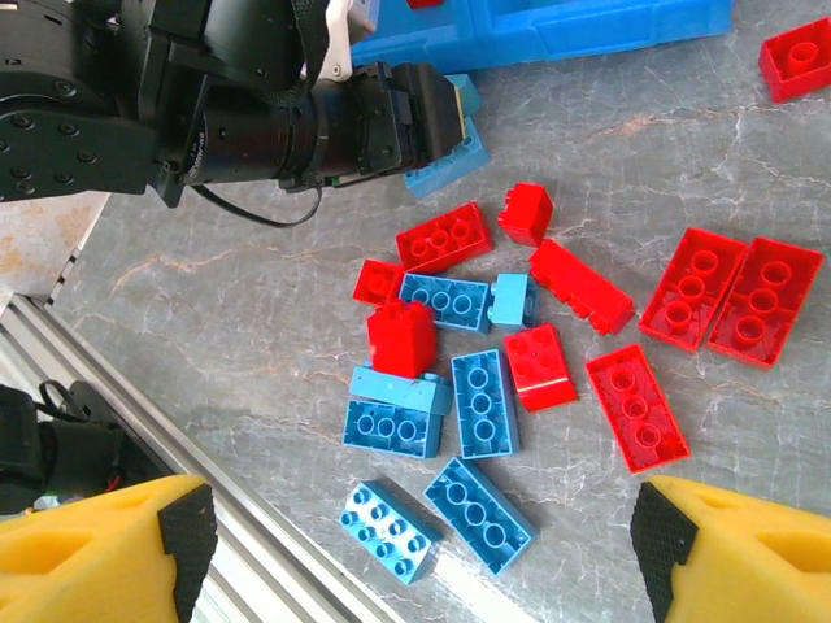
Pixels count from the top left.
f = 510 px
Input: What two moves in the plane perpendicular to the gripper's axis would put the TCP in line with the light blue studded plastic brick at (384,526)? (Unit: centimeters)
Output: Left 2.3 centimeters; down 19.6 centimeters.
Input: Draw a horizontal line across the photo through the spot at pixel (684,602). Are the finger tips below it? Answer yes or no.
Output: No.
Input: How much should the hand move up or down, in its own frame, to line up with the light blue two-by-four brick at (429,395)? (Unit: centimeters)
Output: Down 11.7 centimeters.
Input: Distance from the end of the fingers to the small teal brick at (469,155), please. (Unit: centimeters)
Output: 31.1 centimeters.
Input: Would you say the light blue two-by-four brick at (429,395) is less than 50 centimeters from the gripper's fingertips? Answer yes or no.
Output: Yes.
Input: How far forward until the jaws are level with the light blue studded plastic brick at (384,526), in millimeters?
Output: 162 millimeters.
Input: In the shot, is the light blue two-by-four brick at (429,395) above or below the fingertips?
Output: Above.
